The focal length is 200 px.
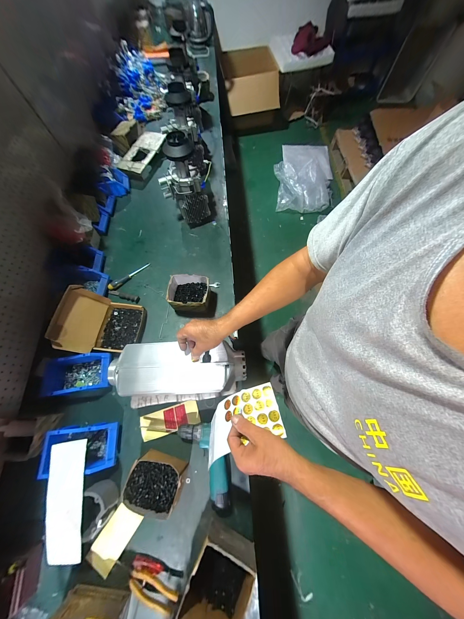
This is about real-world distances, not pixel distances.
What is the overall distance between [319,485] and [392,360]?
239 millimetres

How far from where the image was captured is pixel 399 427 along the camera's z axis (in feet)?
0.60

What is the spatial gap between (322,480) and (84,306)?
81.1 cm

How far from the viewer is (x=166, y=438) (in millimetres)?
628

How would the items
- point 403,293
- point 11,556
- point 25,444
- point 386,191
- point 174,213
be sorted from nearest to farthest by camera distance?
point 403,293 → point 386,191 → point 11,556 → point 25,444 → point 174,213

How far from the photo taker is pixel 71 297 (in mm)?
670

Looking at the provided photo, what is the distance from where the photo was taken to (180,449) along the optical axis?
616 mm

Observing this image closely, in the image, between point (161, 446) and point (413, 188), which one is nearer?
point (413, 188)

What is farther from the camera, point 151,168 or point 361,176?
point 361,176

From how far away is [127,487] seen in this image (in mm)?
523

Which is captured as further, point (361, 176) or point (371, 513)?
point (361, 176)

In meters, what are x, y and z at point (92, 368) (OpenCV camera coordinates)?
(-0.496, 0.210, 0.706)

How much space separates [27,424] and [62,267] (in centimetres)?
56.0

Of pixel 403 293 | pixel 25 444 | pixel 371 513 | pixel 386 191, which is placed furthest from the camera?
pixel 25 444

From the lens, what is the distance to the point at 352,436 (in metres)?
0.24

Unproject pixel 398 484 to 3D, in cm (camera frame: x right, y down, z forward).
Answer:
(16.3, 17.0, 19.4)

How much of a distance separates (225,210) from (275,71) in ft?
6.54

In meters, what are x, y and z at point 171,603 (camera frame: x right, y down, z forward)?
(-0.148, 0.715, 0.483)

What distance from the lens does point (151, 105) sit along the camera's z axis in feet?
4.30

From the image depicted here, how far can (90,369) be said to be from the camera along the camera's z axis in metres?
0.71

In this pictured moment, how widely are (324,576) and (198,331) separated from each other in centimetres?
148.8

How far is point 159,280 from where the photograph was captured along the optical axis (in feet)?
2.76

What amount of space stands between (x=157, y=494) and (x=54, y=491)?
10.47 inches
